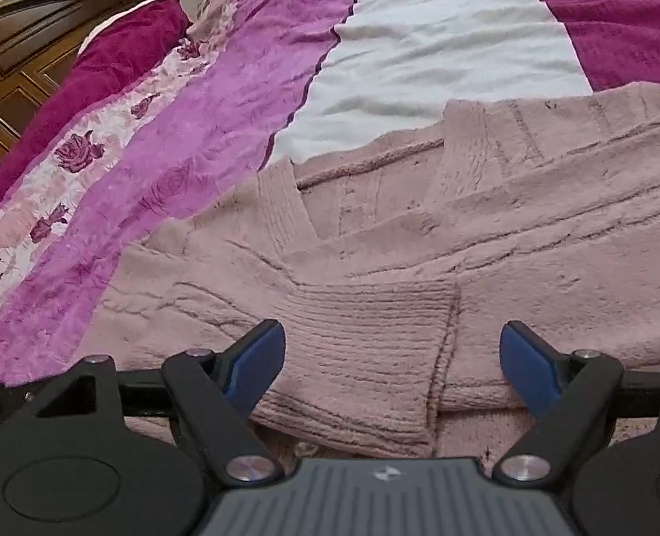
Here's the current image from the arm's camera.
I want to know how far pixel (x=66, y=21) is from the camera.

~1400 millimetres

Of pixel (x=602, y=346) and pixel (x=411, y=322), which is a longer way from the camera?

pixel (x=411, y=322)

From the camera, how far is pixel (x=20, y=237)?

~690 millimetres

